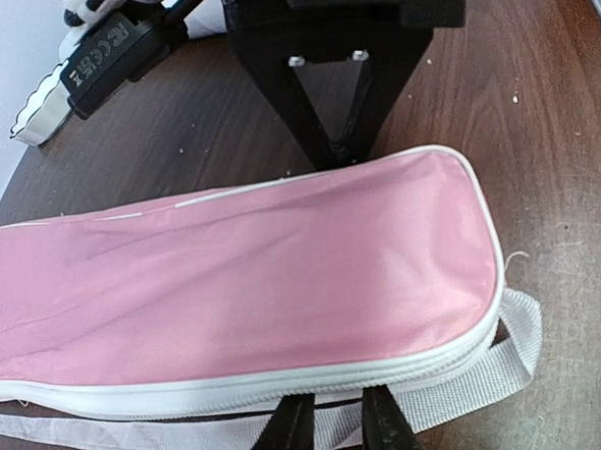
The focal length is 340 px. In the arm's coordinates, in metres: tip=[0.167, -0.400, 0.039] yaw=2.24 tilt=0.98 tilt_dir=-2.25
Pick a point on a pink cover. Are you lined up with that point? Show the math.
Pink cover: at (363, 262)
Where the gripper would land if lowered straight down: (338, 393)
Gap right in the picture ≈ 0.009 m
Gap up in the picture ≈ 0.041 m
Picture right, in the arm's axes = (cos(yaw), sin(yaw)) = (cos(2.24), sin(2.24)) = (-0.620, 0.784)
Picture up, in the arm's axes = (-sin(yaw), cos(yaw)) = (-0.784, -0.620)
Move = gap right × picture right + gap up × picture up = 0.009 × (-0.620, 0.784) + 0.041 × (-0.784, -0.620) = (-0.038, -0.018) m
New position = tip + move = (0.167, -0.400) + (-0.038, -0.018) = (0.129, -0.418) m
Distance to move = √((-0.038)² + (-0.018)²) = 0.042 m
Lined up (within 0.02 m)? 0.042 ≥ 0.02, so no
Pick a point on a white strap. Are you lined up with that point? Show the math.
White strap: at (505, 369)
Where the gripper would land if lowered straight down: (338, 393)
Gap right in the picture ≈ 0.054 m
Gap up in the picture ≈ 0.005 m
Picture right, in the arm's axes = (cos(yaw), sin(yaw)) = (cos(2.24), sin(2.24)) = (-0.620, 0.784)
Picture up, in the arm's axes = (-sin(yaw), cos(yaw)) = (-0.784, -0.620)
Move = gap right × picture right + gap up × picture up = 0.054 × (-0.620, 0.784) + 0.005 × (-0.784, -0.620) = (-0.037, 0.039) m
New position = tip + move = (0.167, -0.400) + (-0.037, 0.039) = (0.130, -0.361) m
Distance to move = √((-0.037)² + 0.039²) = 0.054 m
Lined up (within 0.02 m)? 0.054 ≥ 0.02, so no
